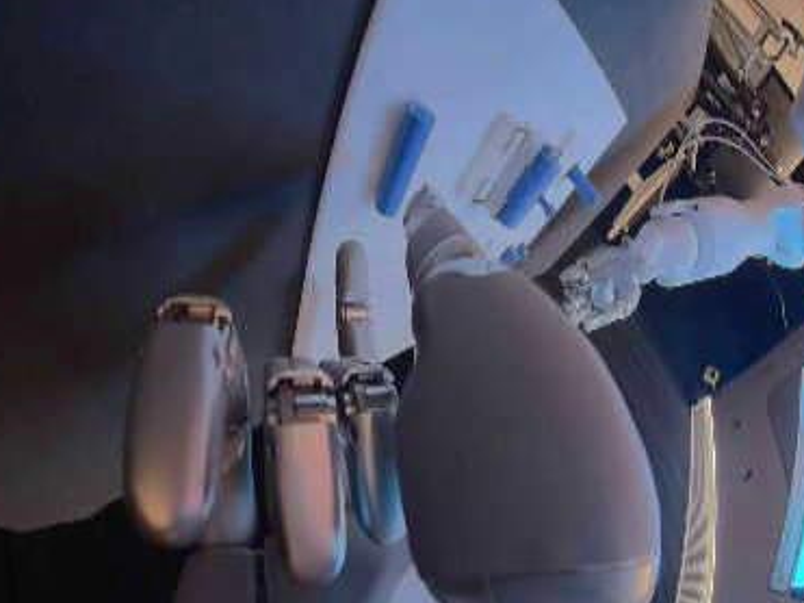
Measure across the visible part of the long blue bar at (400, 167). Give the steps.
Real span ≈ 4.9 cm
Edges: (384, 212), (423, 104)
Span in the image = √((423 - 384)² + (212 - 104)²) = 115 px
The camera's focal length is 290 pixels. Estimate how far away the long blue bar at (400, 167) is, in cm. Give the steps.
Distance = focal length · real span / span in the image = 290 · 4.9 / 115 = 12.4 cm
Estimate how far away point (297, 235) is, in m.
0.147
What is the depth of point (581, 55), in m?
0.156
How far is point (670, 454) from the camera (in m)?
1.574
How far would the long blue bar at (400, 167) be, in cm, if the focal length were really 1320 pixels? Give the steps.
Distance = focal length · real span / span in the image = 1320 · 4.9 / 115 = 56.2 cm
